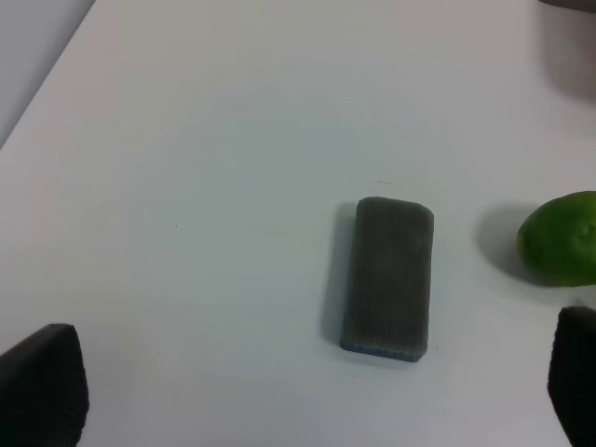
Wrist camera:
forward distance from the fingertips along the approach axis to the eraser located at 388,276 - 0.189 m
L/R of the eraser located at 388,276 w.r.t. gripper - right
